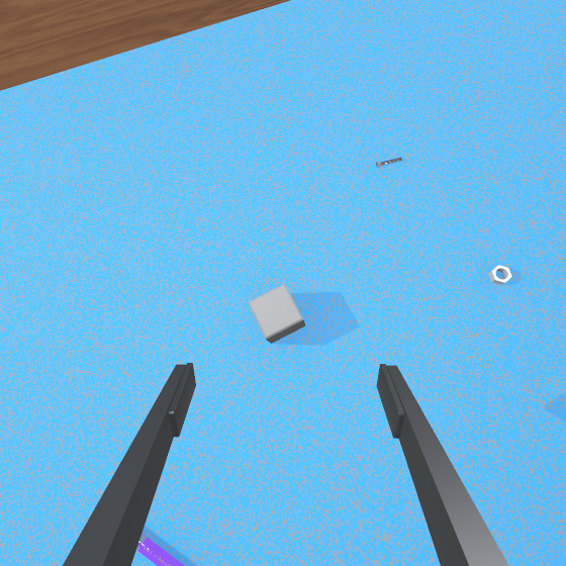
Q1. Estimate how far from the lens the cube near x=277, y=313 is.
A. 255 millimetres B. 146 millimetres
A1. A.

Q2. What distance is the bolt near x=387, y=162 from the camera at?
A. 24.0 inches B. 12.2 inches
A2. B.

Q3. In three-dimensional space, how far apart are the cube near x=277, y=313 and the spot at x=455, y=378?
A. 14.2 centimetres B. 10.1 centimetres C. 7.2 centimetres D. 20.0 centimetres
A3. A.

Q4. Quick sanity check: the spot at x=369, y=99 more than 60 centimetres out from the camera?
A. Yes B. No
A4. B.

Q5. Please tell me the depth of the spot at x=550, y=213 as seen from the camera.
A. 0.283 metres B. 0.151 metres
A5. A.

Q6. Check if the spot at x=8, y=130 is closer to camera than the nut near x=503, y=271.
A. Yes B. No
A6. B.

